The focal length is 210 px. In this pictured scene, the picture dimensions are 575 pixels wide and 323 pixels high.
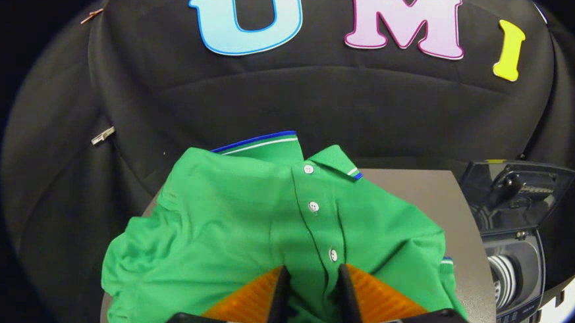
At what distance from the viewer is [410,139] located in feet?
2.153

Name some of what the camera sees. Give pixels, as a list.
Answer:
- washing machine (511, 260)
- green polo shirt (257, 227)

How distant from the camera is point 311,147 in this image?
732 millimetres

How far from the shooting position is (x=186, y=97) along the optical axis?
2.087ft

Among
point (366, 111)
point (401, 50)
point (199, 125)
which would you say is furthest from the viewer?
point (199, 125)

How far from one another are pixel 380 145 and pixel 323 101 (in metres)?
0.273

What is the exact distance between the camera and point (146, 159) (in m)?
0.818

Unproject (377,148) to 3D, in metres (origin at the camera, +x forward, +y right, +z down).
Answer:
(0.700, 0.315, -0.058)

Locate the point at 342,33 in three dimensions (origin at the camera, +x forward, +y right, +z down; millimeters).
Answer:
(465, 133, -408)

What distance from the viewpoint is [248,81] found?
1.940ft

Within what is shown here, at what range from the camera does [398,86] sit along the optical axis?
0.541 m

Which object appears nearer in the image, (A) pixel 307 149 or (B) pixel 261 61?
(B) pixel 261 61

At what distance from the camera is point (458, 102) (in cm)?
52.2

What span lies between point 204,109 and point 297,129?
33.0cm

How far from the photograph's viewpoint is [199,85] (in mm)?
606

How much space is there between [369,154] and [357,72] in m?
0.338

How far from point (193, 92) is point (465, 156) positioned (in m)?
1.079

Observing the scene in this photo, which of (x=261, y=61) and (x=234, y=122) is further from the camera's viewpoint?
(x=234, y=122)
